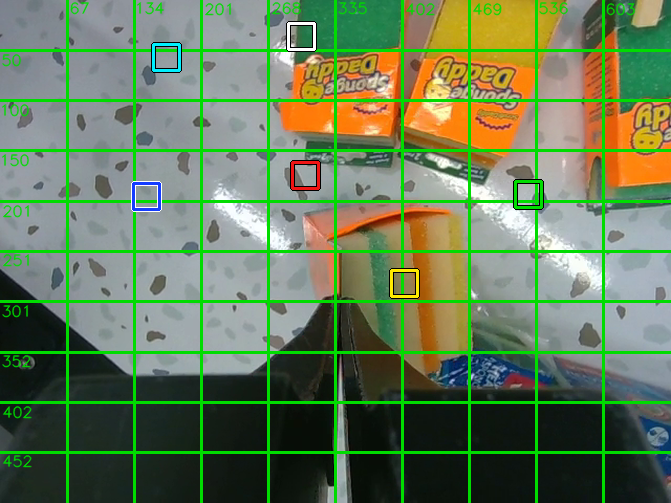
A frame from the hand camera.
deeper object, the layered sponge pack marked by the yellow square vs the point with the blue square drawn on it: the point with the blue square drawn on it
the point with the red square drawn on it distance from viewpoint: 326 mm
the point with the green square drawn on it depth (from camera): 301 mm
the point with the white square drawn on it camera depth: 268 mm
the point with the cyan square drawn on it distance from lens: 332 mm
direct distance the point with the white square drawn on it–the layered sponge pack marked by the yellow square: 185 mm
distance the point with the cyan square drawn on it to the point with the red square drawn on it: 151 mm
